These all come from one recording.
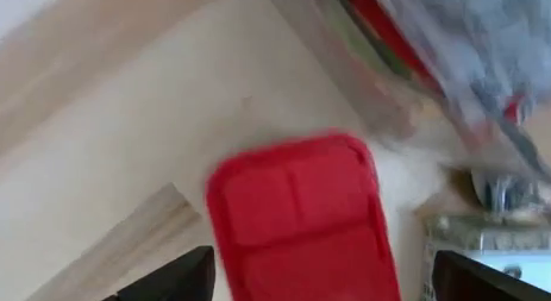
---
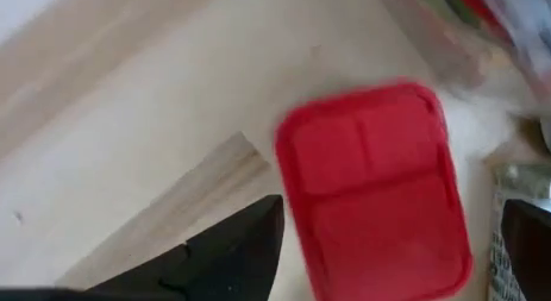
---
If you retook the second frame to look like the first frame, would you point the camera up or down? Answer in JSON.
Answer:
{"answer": "up"}
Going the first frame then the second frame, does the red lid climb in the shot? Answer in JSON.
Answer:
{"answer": "yes"}
